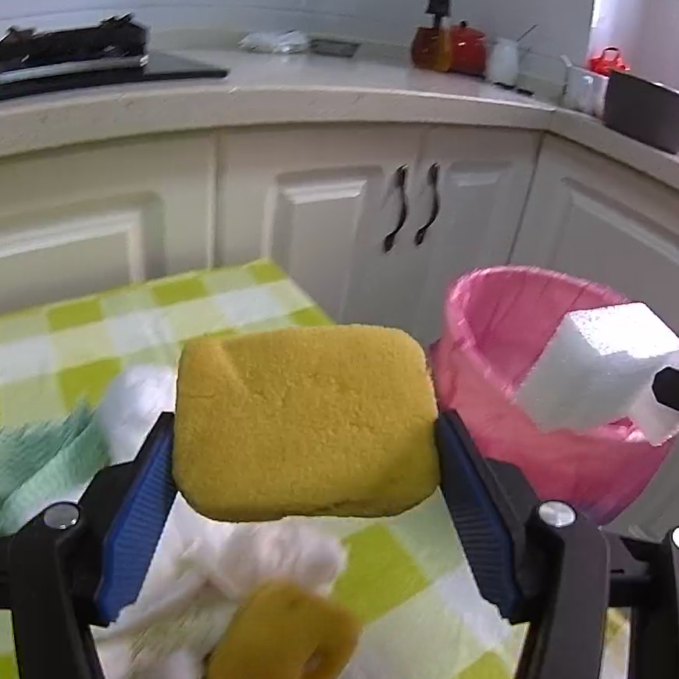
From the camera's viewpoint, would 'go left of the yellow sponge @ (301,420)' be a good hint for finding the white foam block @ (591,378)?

no

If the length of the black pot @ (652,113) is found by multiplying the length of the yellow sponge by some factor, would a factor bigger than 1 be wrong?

no

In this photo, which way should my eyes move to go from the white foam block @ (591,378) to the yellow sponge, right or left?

left

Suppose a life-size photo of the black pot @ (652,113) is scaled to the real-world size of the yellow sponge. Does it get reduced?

yes

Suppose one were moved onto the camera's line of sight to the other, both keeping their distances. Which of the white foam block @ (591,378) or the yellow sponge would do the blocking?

the yellow sponge

